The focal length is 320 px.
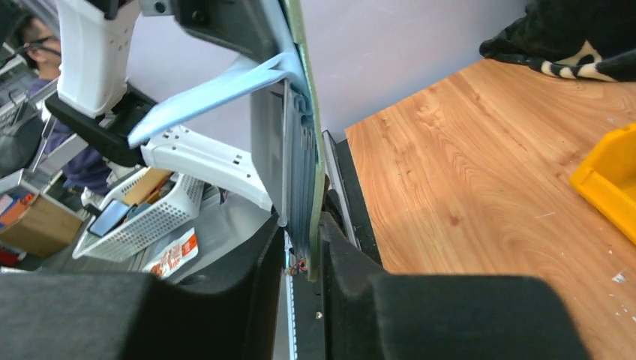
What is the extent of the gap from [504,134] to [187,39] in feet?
1.91

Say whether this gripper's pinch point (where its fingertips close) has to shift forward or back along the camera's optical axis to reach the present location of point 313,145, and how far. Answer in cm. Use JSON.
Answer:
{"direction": "back", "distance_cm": 2.2}

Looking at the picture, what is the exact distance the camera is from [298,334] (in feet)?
1.46

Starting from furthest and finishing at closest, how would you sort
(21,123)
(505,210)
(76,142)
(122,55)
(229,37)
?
1. (76,142)
2. (21,123)
3. (505,210)
4. (122,55)
5. (229,37)

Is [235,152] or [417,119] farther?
[417,119]

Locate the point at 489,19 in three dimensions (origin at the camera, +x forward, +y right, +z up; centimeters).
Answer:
(63.6, 34.7, 31.6)

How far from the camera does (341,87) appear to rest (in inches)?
27.71

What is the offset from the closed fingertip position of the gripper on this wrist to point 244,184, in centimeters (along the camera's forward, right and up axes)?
(28.6, -8.9, 1.1)

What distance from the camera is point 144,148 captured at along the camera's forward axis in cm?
42.6

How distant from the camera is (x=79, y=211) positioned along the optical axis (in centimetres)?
364.0

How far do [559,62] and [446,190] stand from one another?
286mm

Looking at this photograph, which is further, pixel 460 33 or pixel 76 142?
pixel 460 33

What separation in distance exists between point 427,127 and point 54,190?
14.232 feet

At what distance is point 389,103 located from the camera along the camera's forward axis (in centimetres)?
73.5

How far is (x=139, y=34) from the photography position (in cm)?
58.5

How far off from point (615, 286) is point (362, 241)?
302mm

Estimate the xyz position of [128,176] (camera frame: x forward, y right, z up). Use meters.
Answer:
(0.924, -0.537, 0.004)

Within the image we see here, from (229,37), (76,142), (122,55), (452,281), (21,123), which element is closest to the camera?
(452,281)

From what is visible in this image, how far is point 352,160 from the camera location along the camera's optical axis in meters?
0.67

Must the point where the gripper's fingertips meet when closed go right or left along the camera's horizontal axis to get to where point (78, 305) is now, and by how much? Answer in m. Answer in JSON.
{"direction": "left", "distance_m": 0.019}

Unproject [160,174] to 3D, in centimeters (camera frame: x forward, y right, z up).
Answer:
(82.7, -39.6, 1.0)

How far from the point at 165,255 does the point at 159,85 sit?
1.232 ft

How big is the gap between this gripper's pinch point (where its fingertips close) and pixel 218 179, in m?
0.32

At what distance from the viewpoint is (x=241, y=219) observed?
697mm

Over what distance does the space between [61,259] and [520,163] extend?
13.368 feet

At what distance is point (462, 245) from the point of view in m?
0.42

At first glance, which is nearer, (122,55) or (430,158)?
(122,55)
